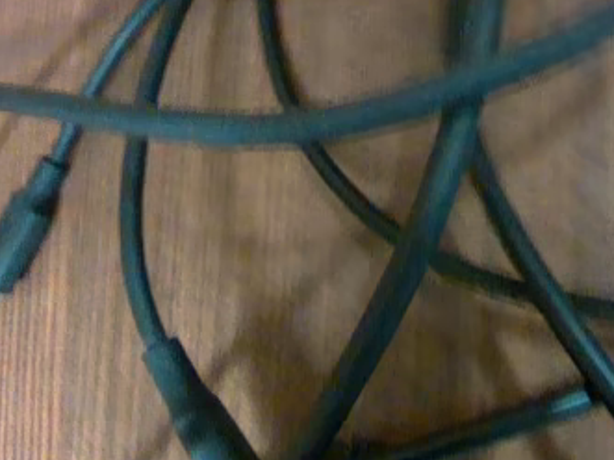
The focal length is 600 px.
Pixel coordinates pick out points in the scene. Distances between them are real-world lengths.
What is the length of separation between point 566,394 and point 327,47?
0.246 ft

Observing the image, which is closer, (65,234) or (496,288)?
(496,288)

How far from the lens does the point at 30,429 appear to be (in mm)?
146

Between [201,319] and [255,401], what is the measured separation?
0.020m

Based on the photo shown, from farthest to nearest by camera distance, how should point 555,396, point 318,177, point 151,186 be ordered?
point 151,186 → point 318,177 → point 555,396

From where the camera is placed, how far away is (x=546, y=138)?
0.089 m

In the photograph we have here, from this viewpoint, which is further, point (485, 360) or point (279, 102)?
point (279, 102)

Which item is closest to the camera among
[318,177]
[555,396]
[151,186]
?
[555,396]

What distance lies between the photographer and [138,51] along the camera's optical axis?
5.68 inches

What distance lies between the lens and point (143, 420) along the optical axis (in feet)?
0.420

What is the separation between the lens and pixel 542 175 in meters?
0.089

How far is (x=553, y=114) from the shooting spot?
0.292ft

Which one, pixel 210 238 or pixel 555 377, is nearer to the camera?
pixel 555 377

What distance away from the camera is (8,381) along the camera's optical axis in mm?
153

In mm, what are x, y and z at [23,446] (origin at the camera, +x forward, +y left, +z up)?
(147, 67, -51)

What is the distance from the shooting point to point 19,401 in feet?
0.490

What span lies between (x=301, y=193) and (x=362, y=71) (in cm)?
2.5

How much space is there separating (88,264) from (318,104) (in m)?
0.067

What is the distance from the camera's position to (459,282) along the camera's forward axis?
9.5 cm

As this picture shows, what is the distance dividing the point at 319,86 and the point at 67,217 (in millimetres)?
72

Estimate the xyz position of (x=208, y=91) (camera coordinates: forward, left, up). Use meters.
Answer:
(0.128, 0.020, 0.029)

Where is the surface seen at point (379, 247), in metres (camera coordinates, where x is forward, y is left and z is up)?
(0.105, -0.013, -0.003)

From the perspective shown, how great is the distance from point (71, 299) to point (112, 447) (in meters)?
0.036
